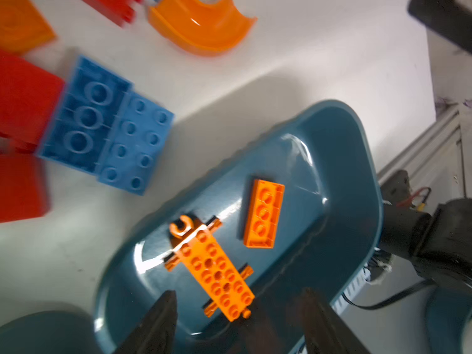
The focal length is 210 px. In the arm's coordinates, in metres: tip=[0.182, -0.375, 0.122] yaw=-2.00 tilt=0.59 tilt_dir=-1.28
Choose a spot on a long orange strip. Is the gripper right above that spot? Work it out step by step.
Long orange strip: at (215, 276)
Where the gripper would land: (189, 237)
Offset right in the picture ~ 0.024 m
Offset up in the picture ~ -0.040 m
Picture right, in the arm's axes = (cos(yaw), sin(yaw)) = (cos(-2.00), sin(-2.00)) = (-0.416, -0.909)
Picture up, in the arm's axes = (-sin(yaw), cos(yaw)) = (0.909, -0.416)
Move = offset right * picture right + offset up * picture up = 0.024 * (-0.416, -0.909) + (-0.040) * (0.909, -0.416) = (-0.046, -0.005) m
Target = tip + move = (0.182, -0.375) + (-0.046, -0.005) = (0.136, -0.380) m
Length of the move = sqrt((-0.046)**2 + (-0.005)**2) = 0.046 m
Lined up (within 0.02 m)? 0.046 >= 0.02, so no
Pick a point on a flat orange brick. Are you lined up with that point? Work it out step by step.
Flat orange brick: at (264, 214)
Where the gripper would land: (189, 237)
Offset right in the picture ~ 0.079 m
Offset up in the picture ~ 0.008 m
Picture right, in the arm's axes = (cos(yaw), sin(yaw)) = (cos(-2.00), sin(-2.00)) = (-0.416, -0.909)
Picture up, in the arm's axes = (-sin(yaw), cos(yaw)) = (0.909, -0.416)
Move = offset right * picture right + offset up * picture up = 0.079 * (-0.416, -0.909) + 0.008 * (0.909, -0.416) = (-0.026, -0.075) m
Target = tip + move = (0.182, -0.375) + (-0.026, -0.075) = (0.156, -0.450) m
Length of the move = sqrt((-0.026)**2 + (-0.075)**2) = 0.079 m
Lined up (within 0.02 m)? 0.079 >= 0.02, so no
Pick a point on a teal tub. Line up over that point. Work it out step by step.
Teal tub: at (355, 178)
Where the gripper would land: (189, 237)
Offset right in the picture ~ 0.169 m
Offset up in the picture ~ 0.041 m
Picture right, in the arm's axes = (cos(yaw), sin(yaw)) = (cos(-2.00), sin(-2.00)) = (-0.416, -0.909)
Picture up, in the arm's axes = (-sin(yaw), cos(yaw)) = (0.909, -0.416)
Move = offset right * picture right + offset up * picture up = 0.169 * (-0.416, -0.909) + 0.041 * (0.909, -0.416) = (-0.033, -0.171) m
Target = tip + move = (0.182, -0.375) + (-0.033, -0.171) = (0.149, -0.546) m
Length of the move = sqrt((-0.033)**2 + (-0.171)**2) = 0.174 m
Lined up before moving (within 0.02 m)? 0.174 >= 0.02, so no
